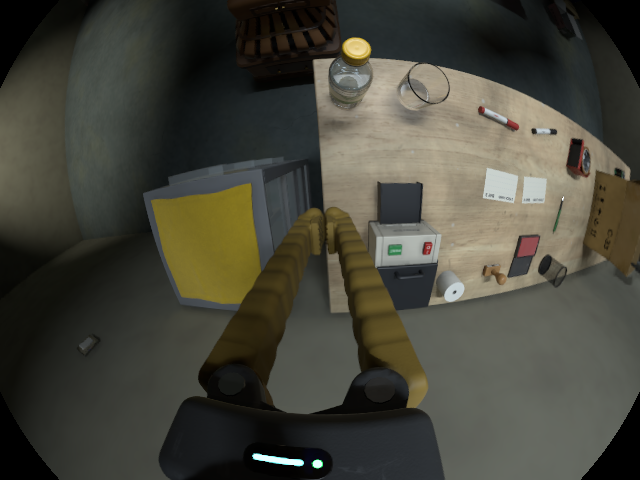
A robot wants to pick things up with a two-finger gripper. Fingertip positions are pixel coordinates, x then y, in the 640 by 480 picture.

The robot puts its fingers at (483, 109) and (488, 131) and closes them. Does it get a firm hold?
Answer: No

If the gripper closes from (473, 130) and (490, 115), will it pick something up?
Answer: No

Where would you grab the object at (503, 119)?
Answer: [[495, 108], [500, 129]]

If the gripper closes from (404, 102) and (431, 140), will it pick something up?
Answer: No

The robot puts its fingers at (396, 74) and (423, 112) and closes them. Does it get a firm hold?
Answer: Yes

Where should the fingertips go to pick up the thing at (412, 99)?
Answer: [[395, 77], [424, 112]]

